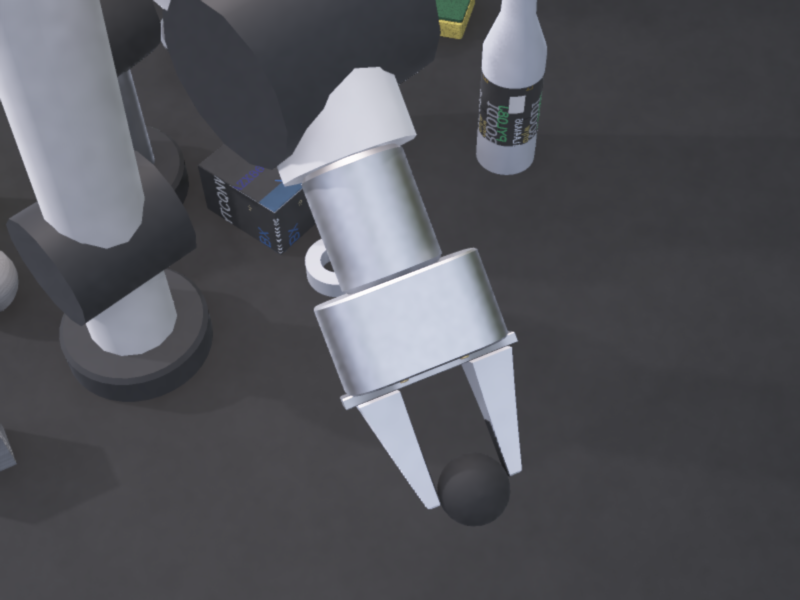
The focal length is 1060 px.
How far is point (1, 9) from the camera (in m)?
0.601
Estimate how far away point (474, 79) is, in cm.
117.1
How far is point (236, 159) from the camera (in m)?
1.012
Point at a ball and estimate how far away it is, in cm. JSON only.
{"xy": [473, 489], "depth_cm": 55.9}
